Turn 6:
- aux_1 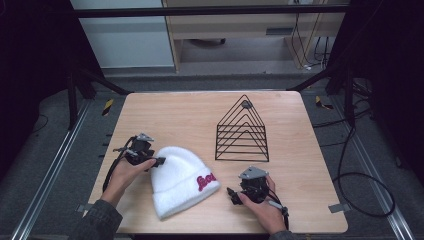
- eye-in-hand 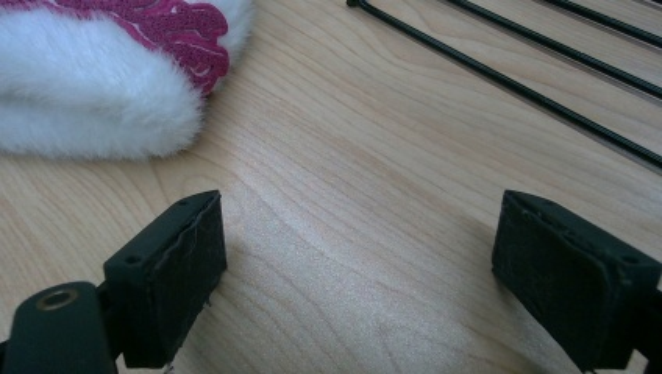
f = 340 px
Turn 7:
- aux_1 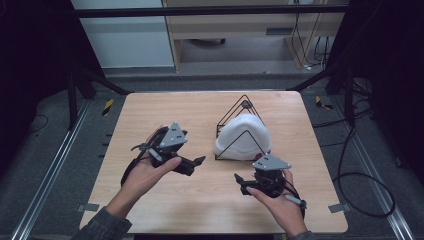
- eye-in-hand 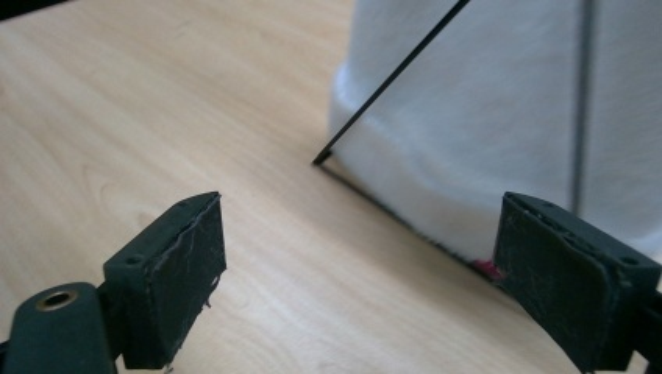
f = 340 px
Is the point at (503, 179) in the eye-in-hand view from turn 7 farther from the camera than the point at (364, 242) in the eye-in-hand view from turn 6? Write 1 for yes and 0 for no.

1

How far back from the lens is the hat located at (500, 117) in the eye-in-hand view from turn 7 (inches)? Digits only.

6.6

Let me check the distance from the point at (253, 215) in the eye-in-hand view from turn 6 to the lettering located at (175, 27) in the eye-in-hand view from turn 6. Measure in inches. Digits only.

2.7

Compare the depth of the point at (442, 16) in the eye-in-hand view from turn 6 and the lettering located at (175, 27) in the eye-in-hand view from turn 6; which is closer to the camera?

lettering located at (175, 27) in the eye-in-hand view from turn 6

